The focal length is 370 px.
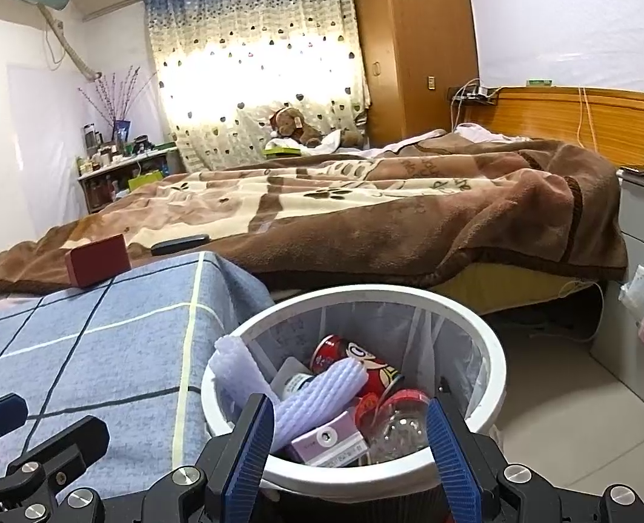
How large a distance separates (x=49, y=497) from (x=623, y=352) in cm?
113.4

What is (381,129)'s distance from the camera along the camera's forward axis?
7.980ft

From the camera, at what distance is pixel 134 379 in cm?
29.2

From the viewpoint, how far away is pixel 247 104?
2604 mm

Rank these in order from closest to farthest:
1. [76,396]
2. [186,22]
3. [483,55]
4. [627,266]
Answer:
1. [76,396]
2. [627,266]
3. [483,55]
4. [186,22]

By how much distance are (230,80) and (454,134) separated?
166.9cm

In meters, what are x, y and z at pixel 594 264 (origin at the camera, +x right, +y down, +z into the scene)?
(0.680, -0.015, 0.759)

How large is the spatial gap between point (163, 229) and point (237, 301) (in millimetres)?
538

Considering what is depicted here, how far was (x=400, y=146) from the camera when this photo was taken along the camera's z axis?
1.958 metres

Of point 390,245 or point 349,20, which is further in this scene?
point 349,20

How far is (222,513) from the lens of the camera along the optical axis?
0.060 m

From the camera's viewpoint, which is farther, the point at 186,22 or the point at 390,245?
the point at 186,22

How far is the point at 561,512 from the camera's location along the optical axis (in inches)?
2.03

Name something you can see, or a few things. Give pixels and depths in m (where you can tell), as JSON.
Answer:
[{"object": "clear plastic bottle", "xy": [404, 425]}, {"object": "trash bin", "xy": [489, 358], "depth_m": 0.253}, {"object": "small pink carton", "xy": [328, 443], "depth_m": 0.250}, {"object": "red printed can", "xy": [349, 348]}]

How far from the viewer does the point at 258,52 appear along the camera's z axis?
2464mm

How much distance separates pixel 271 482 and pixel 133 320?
29.5 centimetres

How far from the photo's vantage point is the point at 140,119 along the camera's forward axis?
2.475 metres

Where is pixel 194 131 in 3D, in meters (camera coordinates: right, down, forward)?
(-0.941, -0.980, 2.550)
